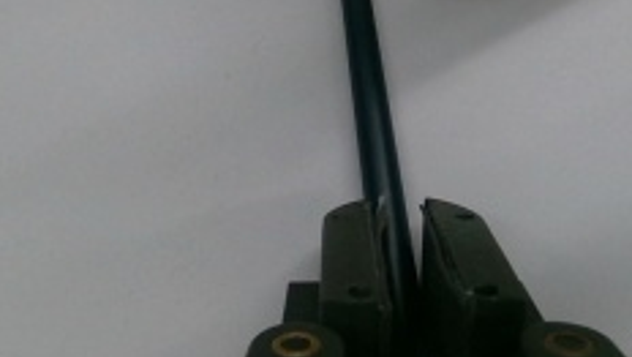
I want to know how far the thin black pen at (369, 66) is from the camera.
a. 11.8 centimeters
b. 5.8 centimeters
a

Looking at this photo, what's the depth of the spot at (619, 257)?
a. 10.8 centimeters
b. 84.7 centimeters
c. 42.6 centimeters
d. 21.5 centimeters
a

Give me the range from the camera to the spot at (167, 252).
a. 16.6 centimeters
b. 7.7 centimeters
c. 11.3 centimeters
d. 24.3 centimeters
c

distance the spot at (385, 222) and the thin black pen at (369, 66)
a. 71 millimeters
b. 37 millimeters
b

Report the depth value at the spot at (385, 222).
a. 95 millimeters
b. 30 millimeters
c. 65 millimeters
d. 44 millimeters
a

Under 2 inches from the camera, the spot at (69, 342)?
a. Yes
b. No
b

